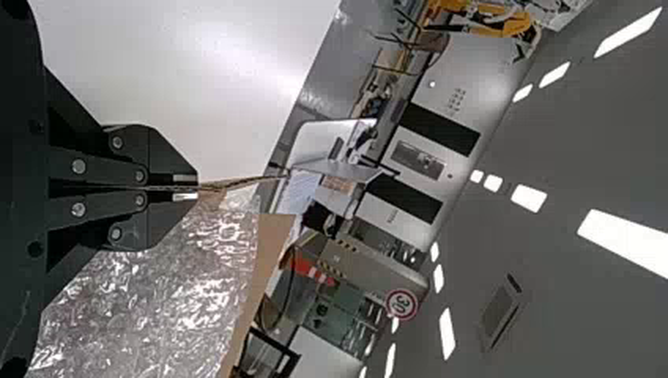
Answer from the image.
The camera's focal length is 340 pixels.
Q1. How far away does the point at (508, 259) sit from the point where this was shot in m? Digits only.
A1. 4.52

Q2. Depth of the point at (424, 339) from the viewer in m? Digits only.
A2. 6.25

Q3. What distance is the point at (460, 248) from the camera at in m? Digits only.
A3. 7.05

Q4. Tell me how far into the scene the point at (348, 339) sits, measured from the camera. Measure in m. Digits only.
A4. 10.84

Q5. Range to the point at (484, 356) in m? Digits only.
A5. 3.80

Q6. At what distance from the camera does the point at (498, 233) appear in m? Digits only.
A6. 5.34

Q7. Please tell me the depth of the point at (393, 344) as seen from the camera. Measure in m. Digits only.
A7. 8.60

